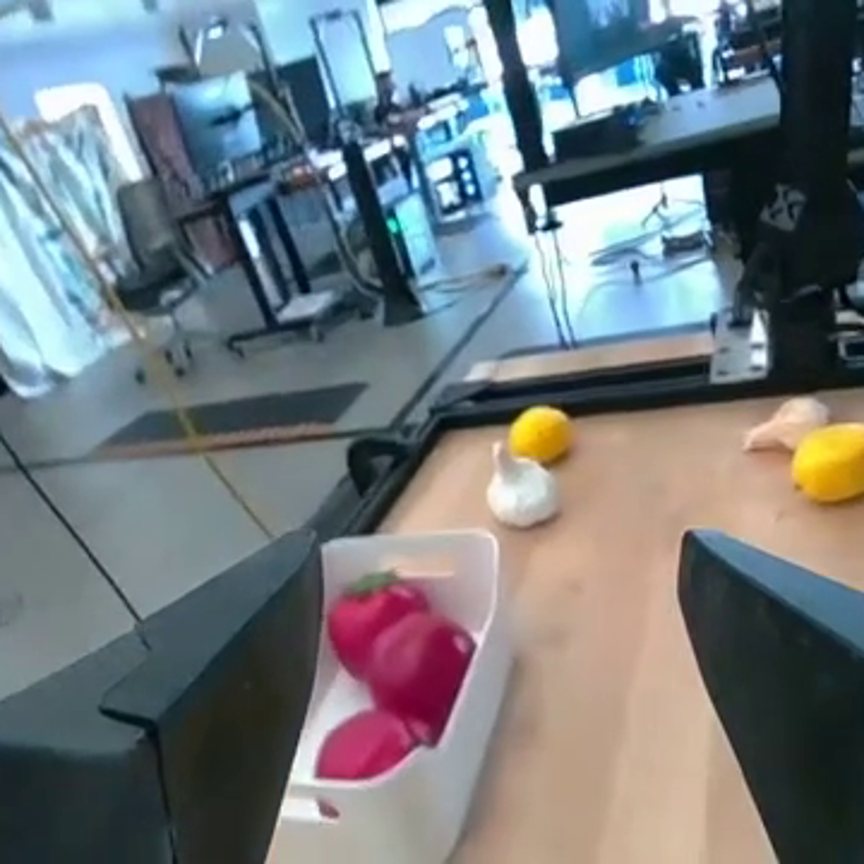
**Question:** If you extend the line from the yellow lemon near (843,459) through the garlic bulb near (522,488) beyond the garlic bulb, does it keep heading left or right horizontally?
[A] right [B] left
**Answer:** [B] left

**Question:** Within the frame, could more equal-width items be lined up side by side to the left of the yellow lemon than to its right?
[A] yes [B] no
**Answer:** [A] yes

**Question:** Which side of the red fruit near (378,601) is the inner side, facing the garlic bulb, in the image, left or right?
[A] right [B] left
**Answer:** [A] right

**Question:** Scanning this photo from top to bottom, which do you reach first, the red fruit near (378,601) or the yellow lemon?
[A] the yellow lemon [B] the red fruit
**Answer:** [A] the yellow lemon

